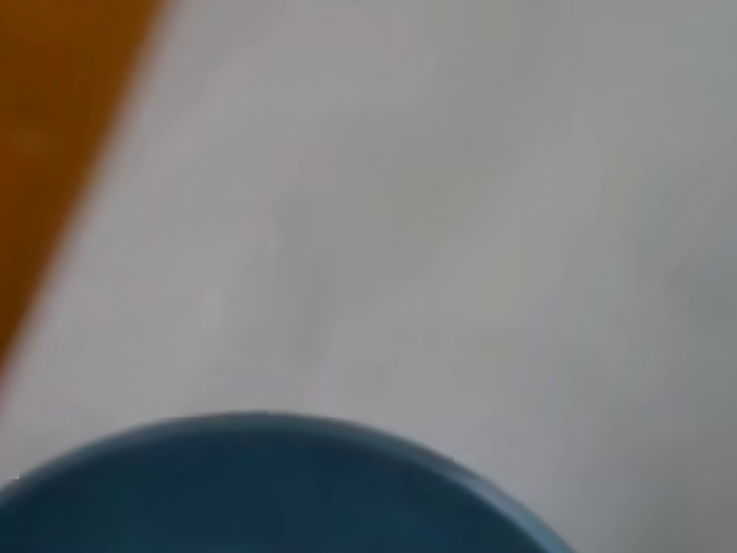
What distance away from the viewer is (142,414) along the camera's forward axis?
0.44m

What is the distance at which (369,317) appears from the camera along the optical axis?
0.42m

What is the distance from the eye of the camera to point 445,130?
472 mm

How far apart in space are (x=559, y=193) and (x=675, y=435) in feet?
0.37

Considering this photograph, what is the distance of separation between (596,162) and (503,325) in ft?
0.25

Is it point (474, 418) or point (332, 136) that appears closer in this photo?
point (474, 418)

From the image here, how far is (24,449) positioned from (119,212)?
118 mm

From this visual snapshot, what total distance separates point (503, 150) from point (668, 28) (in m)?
0.08

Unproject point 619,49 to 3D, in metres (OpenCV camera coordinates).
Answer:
(0.100, -0.090, 0.464)

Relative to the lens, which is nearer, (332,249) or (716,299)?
(716,299)

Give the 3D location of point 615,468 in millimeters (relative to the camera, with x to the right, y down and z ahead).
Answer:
(73, 57, 348)

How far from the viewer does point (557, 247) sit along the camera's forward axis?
0.41m

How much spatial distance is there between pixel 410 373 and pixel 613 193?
0.323ft

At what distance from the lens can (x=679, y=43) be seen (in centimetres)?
45.3

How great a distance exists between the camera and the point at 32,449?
1.465 feet

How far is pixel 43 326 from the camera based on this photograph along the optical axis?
489 millimetres

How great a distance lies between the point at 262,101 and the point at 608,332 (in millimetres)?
219

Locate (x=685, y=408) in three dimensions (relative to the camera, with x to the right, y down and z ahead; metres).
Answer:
(0.095, 0.040, 0.352)

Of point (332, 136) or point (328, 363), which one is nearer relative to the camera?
point (328, 363)

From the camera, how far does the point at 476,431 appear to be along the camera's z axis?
375 mm

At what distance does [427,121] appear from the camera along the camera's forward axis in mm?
480
